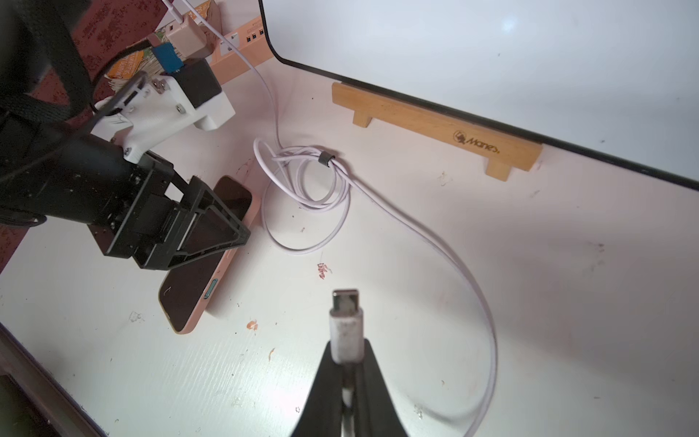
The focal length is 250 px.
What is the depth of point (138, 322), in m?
0.299
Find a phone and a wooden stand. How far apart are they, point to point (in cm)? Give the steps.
Phone: at (188, 298), depth: about 24.8 cm
Wooden stand: at (435, 121), depth: about 21.0 cm
Gap in the image plane: about 28.2 cm
Depth gap = 24.8 - 21.0 = 3.8 cm
Distance = sqrt(gap in the image plane^2 + depth gap^2) = sqrt(28.2^2 + 3.8^2) = 28.5 cm
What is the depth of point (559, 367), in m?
0.184
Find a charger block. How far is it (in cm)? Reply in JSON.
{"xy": [185, 42], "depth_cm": 35.8}
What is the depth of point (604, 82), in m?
0.150
